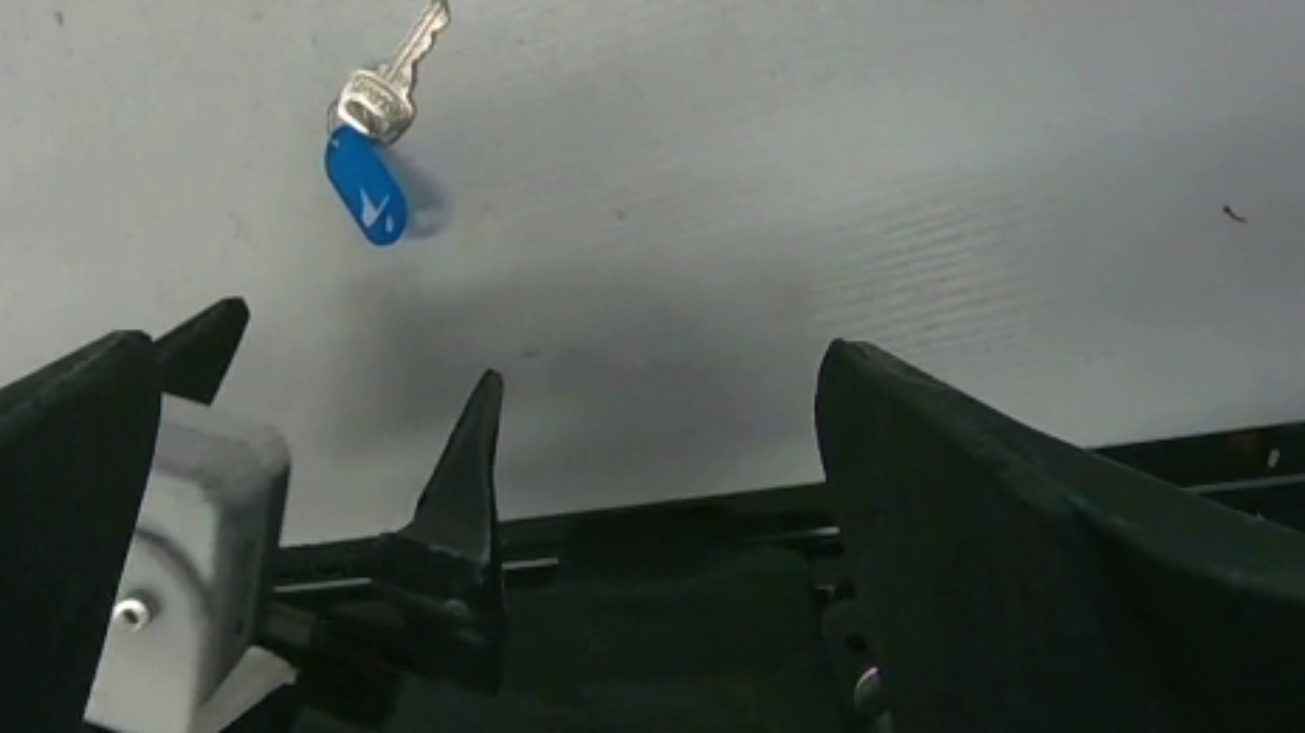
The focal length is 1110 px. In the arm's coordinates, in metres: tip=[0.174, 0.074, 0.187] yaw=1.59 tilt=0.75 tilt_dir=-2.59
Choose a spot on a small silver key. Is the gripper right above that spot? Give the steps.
Small silver key: pixel (373, 102)
Where the gripper would land: (777, 135)
Offset right in the picture ≈ -0.134 m
Offset up in the picture ≈ 0.001 m
Picture right, in the arm's axes = (cos(yaw), sin(yaw)) = (cos(1.59), sin(1.59)) = (-0.019, 1.000)
Picture up, in the arm's axes = (-sin(yaw), cos(yaw)) = (-1.000, -0.019)
Move = offset right × picture right + offset up × picture up = -0.134 × (-0.019, 1.000) + 0.001 × (-1.000, -0.019) = (0.002, -0.134) m
New position = tip + move = (0.174, 0.074) + (0.002, -0.134) = (0.176, -0.060) m
Length of the move = √(0.002² + (-0.134)²) = 0.134 m
Lined up (within 0.02 m)? 0.134 ≥ 0.02, so no
